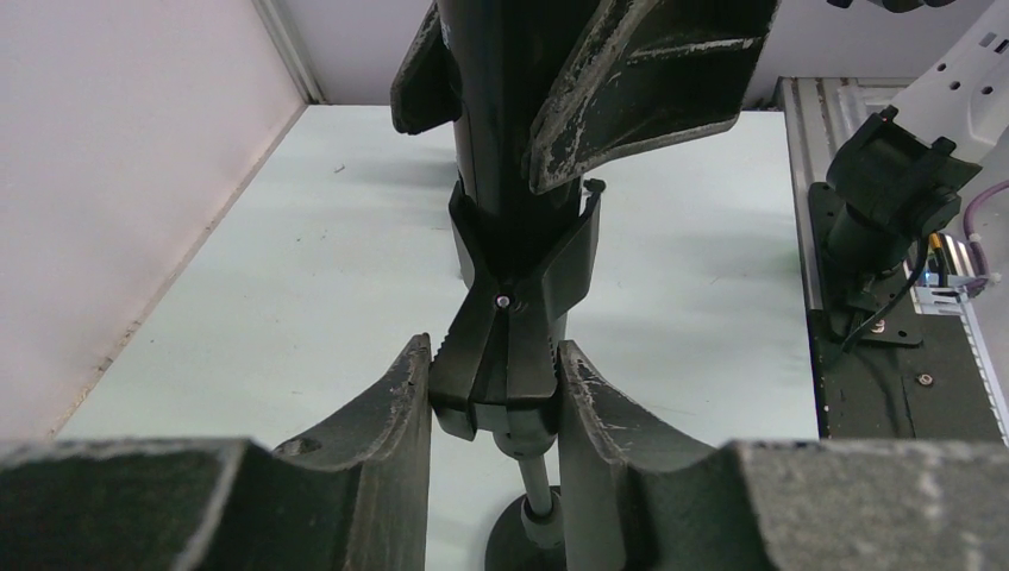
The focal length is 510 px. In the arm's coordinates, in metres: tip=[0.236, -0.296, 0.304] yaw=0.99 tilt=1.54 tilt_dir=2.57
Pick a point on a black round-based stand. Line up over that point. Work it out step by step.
Black round-based stand: pixel (509, 538)
Going straight down, the gripper lands at: (502, 351)
Error right in the image ≈ -0.046 m
Error up in the image ≈ 0.014 m (as if seen from straight overhead; perspective puts the point's pixel below the landing spot)
Image right, in the arm's axes = (cos(yaw), sin(yaw)) = (cos(0.99), sin(0.99)) = (0.549, 0.836)
Image up, in the arm's axes = (-sin(yaw), cos(yaw)) = (-0.836, 0.549)
Move = error right × image right + error up × image up = -0.046 × (0.549, 0.836) + 0.014 × (-0.836, 0.549) = (-0.037, -0.031) m
New position = tip + move = (0.236, -0.296) + (-0.037, -0.031) = (0.199, -0.327) m
Distance to move = √((-0.037)² + (-0.031)²) = 0.048 m
Lined up before the move (within 0.02 m)? 0.048 ≥ 0.02, so no
